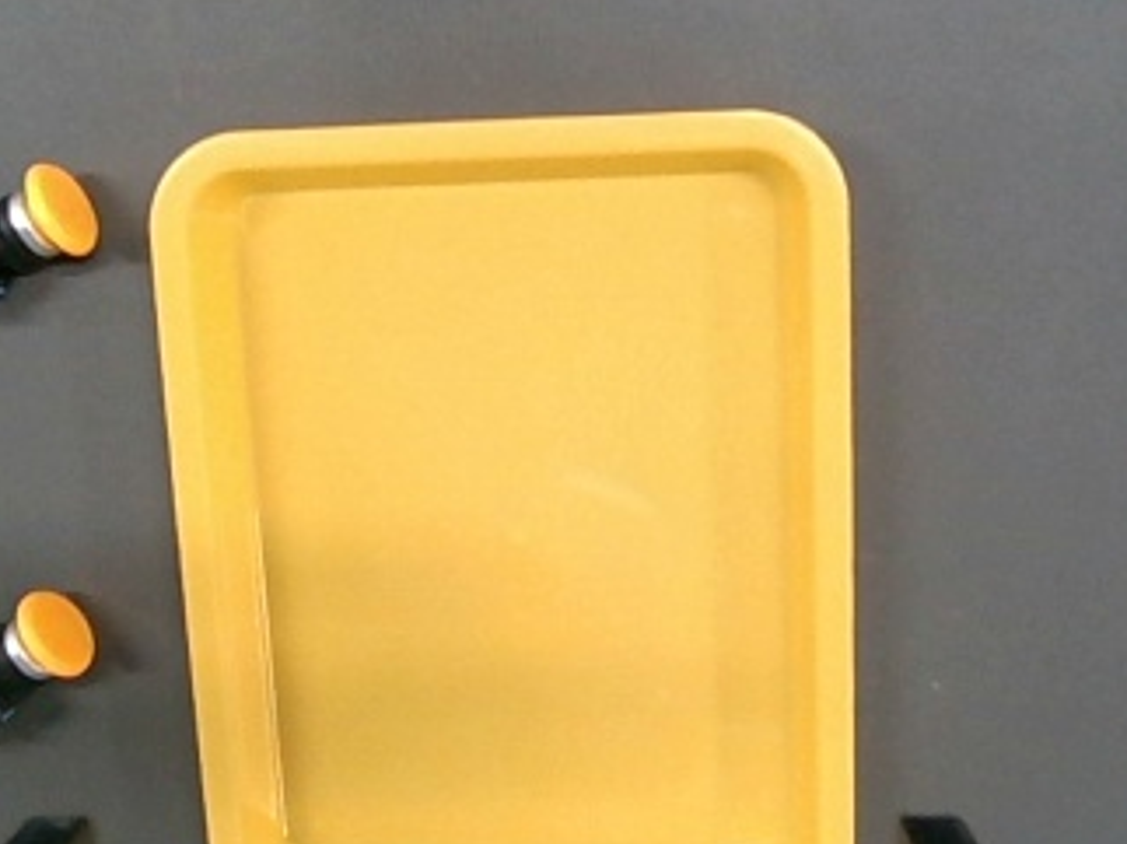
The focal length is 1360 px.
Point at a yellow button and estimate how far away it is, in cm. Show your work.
Position in the image: (64, 215)
Opposite edges: (34, 165), (86, 252)
Size in the image = √((86 − 34)² + (252 − 165)²) = 101 px
Real size ≈ 3.8 cm
Depth = focal length × real size ÷ size in the image = 1360 × 3.8 ÷ 101 = 51.2 cm
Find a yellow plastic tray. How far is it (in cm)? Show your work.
Position in the image: (505, 379)
Opposite edges: (180, 531), (848, 523)
Size in the image = √((848 − 180)² + (531 − 523)²) = 668 px
Real size ≈ 26.2 cm
Depth = focal length × real size ÷ size in the image = 1360 × 26.2 ÷ 668 = 53.3 cm
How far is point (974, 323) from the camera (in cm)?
53.2
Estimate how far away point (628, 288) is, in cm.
53.7
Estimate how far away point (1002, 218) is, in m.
0.525
